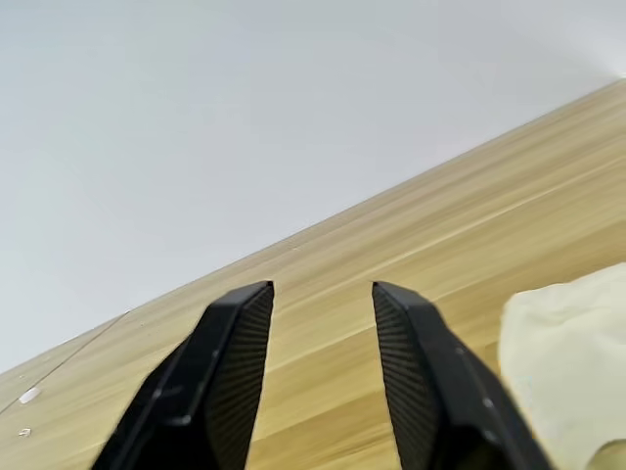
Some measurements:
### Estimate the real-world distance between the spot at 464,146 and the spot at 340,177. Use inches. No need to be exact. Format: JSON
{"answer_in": 10}

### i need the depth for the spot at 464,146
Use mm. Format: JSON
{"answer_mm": 626}

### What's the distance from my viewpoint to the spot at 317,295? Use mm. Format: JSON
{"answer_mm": 378}

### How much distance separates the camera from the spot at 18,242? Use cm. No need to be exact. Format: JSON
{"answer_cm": 62}

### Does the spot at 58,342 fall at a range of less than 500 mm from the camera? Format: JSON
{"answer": false}

